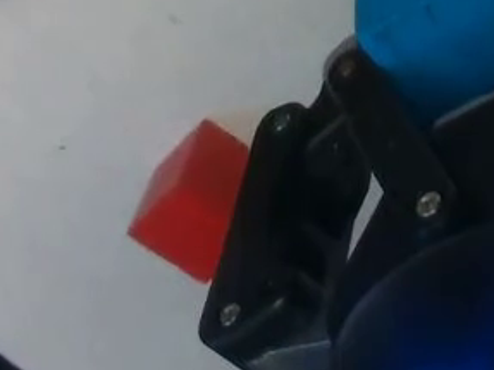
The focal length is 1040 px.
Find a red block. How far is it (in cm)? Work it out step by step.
Pixel: (181, 221)
Endpoints: (168, 259), (224, 131)
Span in the image = √((224 - 168)² + (259 - 131)²) = 140 px
Physical span ≈ 6.8 cm
Distance from the camera = focal length × physical span / span in the image = 1040 × 6.8 / 140 = 50.5 cm
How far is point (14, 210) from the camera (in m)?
0.588
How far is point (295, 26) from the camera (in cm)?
47.8
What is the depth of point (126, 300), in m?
0.619
